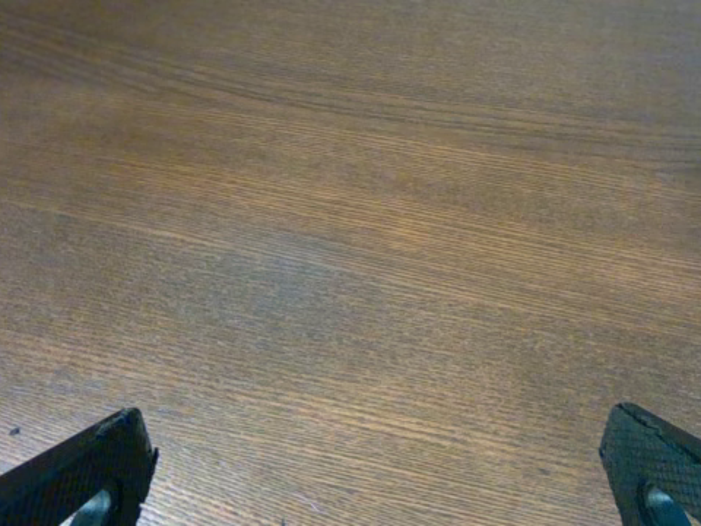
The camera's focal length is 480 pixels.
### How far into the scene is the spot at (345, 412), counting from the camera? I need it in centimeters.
Depth: 21.6 centimeters.

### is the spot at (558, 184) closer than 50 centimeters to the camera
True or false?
true

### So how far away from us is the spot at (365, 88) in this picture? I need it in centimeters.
Roughly 31.0 centimeters from the viewpoint.

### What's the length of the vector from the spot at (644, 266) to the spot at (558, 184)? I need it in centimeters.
Looks like 6.3 centimeters.

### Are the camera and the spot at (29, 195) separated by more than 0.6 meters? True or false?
false

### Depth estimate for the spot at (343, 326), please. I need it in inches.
It's roughly 9.3 inches from the lens.

